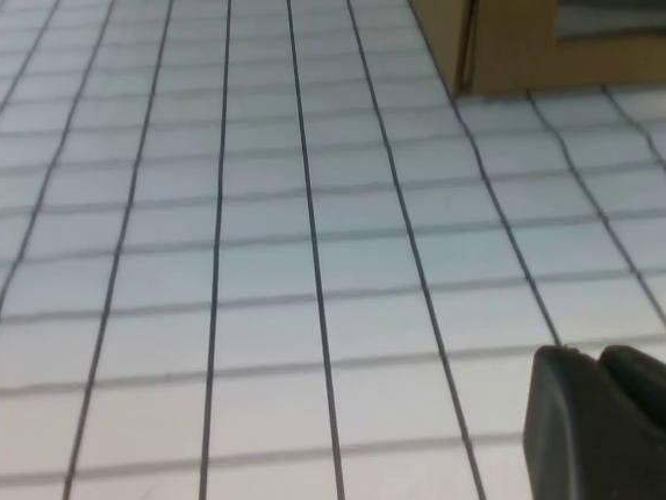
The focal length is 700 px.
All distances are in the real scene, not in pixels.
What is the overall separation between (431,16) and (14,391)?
1.198 ft

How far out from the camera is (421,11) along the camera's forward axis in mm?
529

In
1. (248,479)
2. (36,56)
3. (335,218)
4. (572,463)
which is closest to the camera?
(572,463)

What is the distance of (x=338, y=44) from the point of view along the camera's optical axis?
1.693 ft

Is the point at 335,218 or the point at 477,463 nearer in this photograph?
the point at 477,463

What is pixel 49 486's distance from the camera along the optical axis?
250 millimetres

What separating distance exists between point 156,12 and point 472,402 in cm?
43.4

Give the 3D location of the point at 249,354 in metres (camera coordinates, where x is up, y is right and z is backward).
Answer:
(-0.044, -0.035, -0.295)

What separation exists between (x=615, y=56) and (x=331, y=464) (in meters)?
0.315

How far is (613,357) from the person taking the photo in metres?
0.110

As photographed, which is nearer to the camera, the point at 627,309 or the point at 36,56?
the point at 627,309

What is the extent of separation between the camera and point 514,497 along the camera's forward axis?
246 millimetres

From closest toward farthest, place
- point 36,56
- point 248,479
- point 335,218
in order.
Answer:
point 248,479 → point 335,218 → point 36,56

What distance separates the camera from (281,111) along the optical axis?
0.446 metres

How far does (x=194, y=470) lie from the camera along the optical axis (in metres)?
0.254

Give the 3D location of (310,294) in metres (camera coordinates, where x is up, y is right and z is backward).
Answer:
(-0.021, -0.010, -0.322)

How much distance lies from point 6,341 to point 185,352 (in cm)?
7.9

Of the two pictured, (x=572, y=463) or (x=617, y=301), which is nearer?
(x=572, y=463)

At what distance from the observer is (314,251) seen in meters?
0.344

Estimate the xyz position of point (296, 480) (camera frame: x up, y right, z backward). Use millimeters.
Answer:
(-82, -13, -251)

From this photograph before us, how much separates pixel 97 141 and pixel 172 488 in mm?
245

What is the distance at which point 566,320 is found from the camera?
308 millimetres

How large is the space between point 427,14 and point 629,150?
0.609 feet
